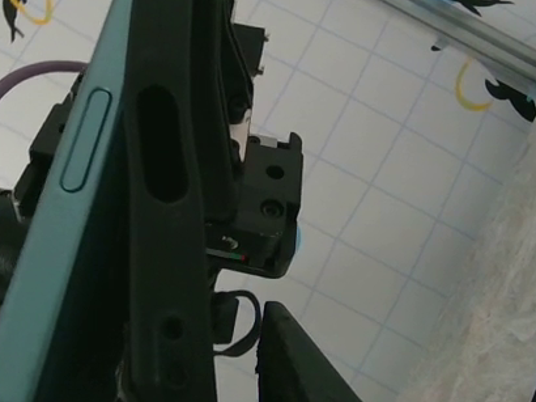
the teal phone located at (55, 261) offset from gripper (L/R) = left 2 centimetres
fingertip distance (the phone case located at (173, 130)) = 4 centimetres
